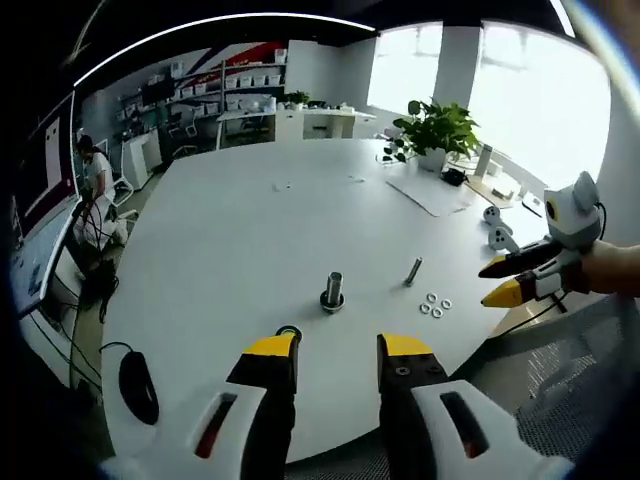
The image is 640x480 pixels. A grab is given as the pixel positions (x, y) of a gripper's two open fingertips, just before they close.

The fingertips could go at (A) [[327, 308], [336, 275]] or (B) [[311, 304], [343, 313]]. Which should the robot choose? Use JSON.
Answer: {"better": "A", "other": "misses"}

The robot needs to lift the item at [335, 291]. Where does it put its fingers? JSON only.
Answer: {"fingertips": [[321, 277], [347, 305]]}

